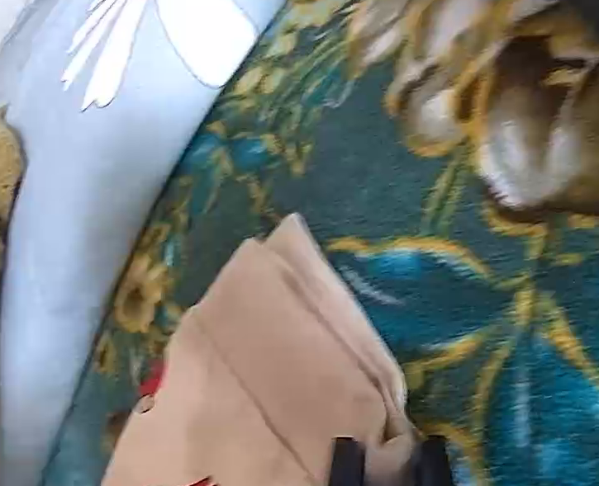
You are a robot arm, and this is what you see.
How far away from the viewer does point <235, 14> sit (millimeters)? 212 mm
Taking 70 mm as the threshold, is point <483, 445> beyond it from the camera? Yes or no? yes
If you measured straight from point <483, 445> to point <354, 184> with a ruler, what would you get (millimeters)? 87 mm
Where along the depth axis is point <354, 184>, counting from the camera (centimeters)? 15.8 cm
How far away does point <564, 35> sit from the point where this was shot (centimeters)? 12.3 cm
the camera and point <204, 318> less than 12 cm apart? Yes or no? no
